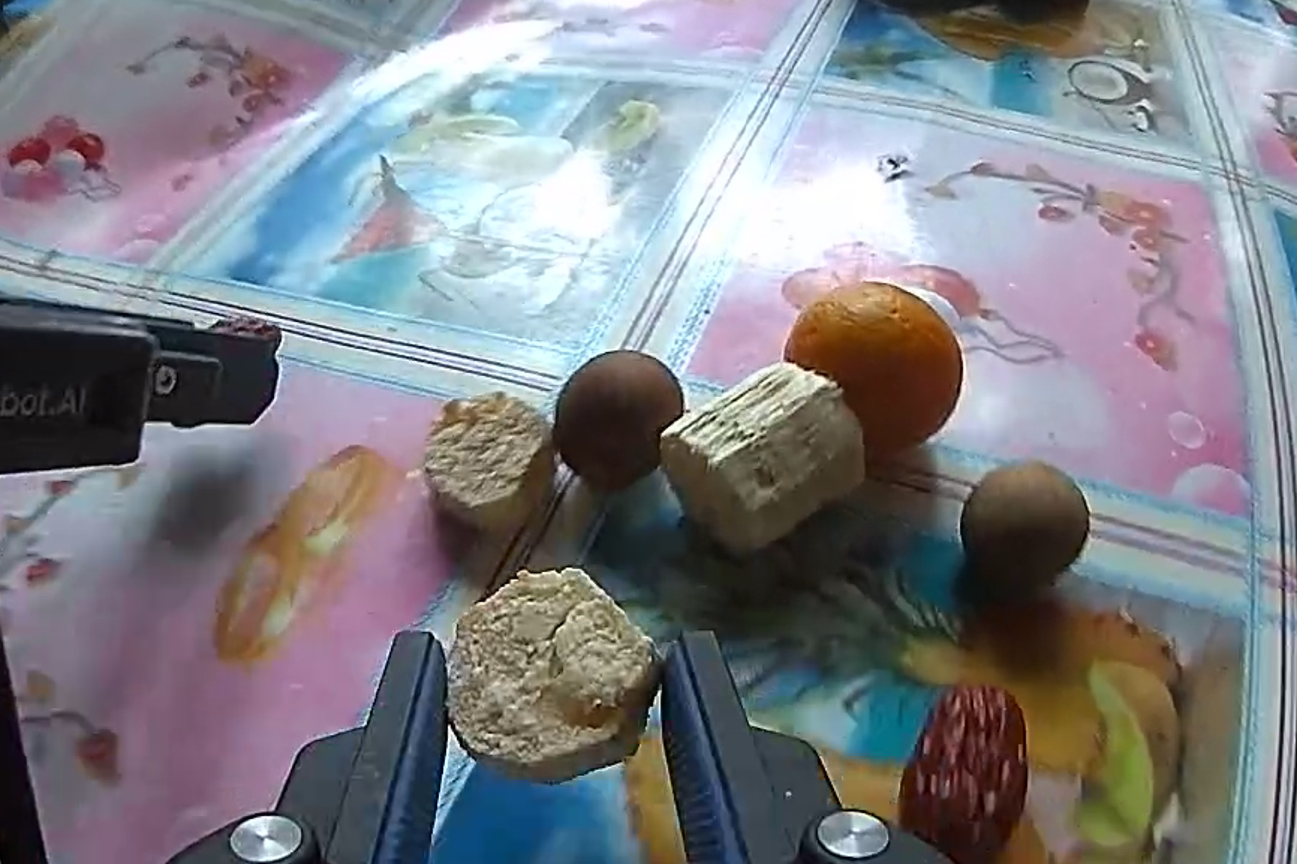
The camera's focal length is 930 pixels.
required jaw opening for the pale crumbly chunk located at 550,674 (inches): 1.1
distance from camera to the pale crumbly chunk located at 550,674 (inches): 4.6
